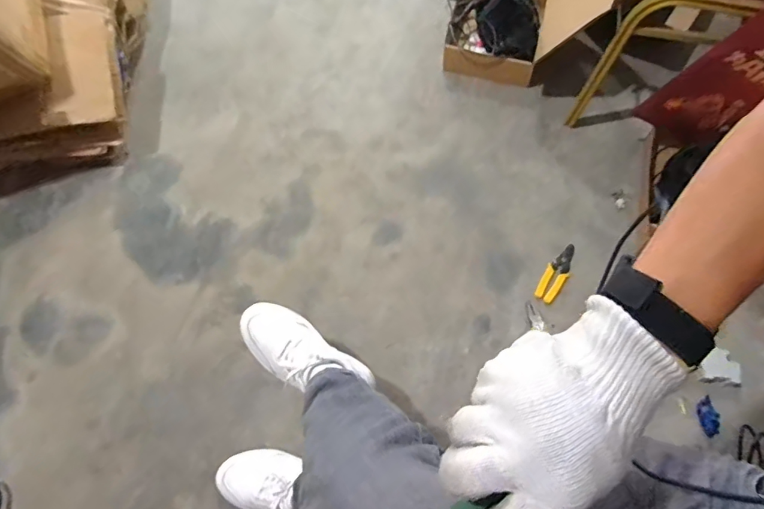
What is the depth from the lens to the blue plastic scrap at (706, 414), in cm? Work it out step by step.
Edge pixels: (699, 400), (718, 434)
Physical size across the view ≈ 7.8 cm
Size in the image = √((718 − 699)² + (434 − 400)²) = 39 px
Focal length ≈ 460 px
Distance from the camera = focal length × physical size / size in the image = 460 × 7.8 / 39 = 92.0 cm
